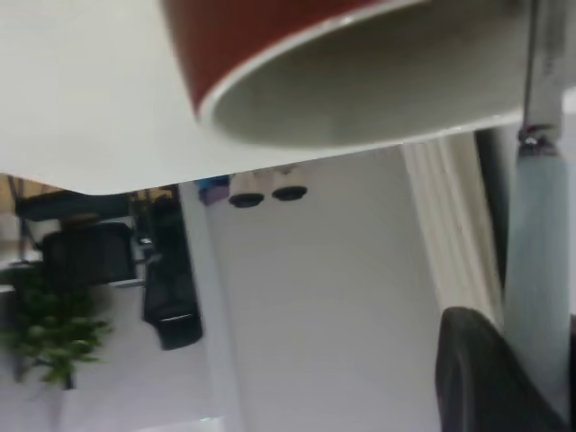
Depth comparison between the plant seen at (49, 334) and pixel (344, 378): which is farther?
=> plant seen at (49, 334)
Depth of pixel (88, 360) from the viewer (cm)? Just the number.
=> 514.3
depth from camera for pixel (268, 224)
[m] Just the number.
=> 1.611
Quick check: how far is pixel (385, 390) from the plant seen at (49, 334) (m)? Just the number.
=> 4.465
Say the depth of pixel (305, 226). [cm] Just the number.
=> 159.2
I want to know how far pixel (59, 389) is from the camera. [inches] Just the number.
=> 205.4
